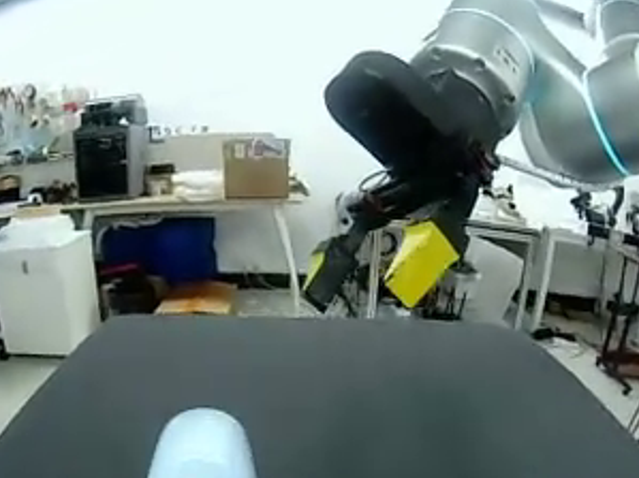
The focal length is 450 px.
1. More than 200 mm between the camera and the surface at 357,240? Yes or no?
Yes.
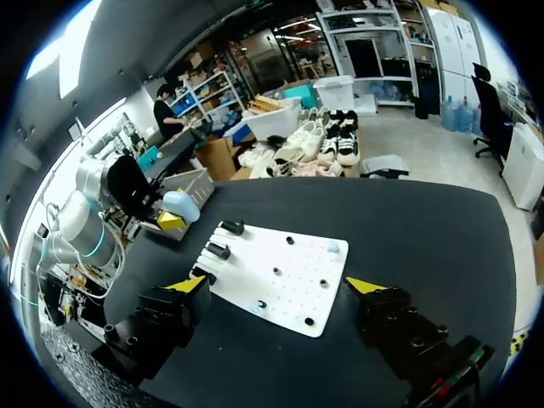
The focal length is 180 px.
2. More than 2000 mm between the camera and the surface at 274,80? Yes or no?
Yes.
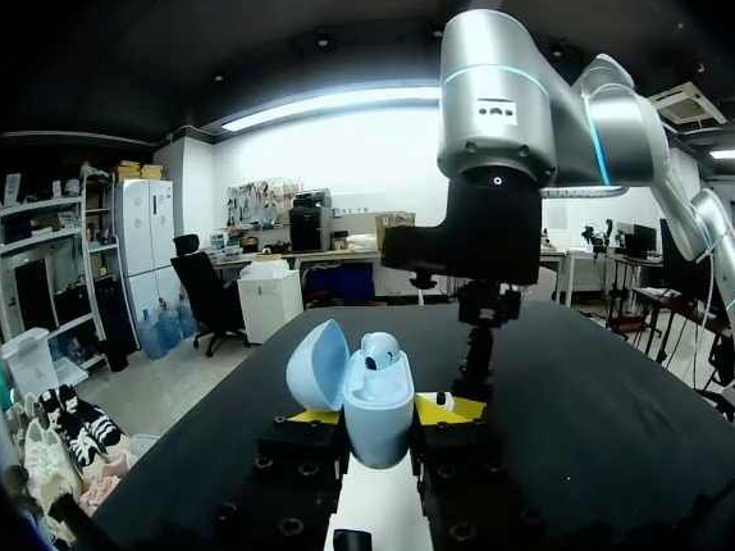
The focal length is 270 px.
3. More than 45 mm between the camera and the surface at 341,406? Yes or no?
Yes.
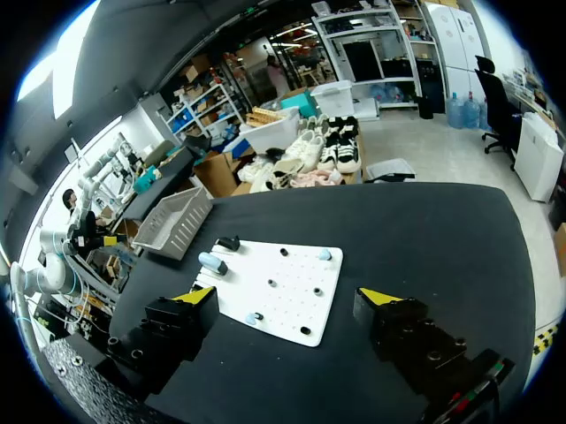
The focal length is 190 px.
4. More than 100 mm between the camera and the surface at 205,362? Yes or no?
Yes.
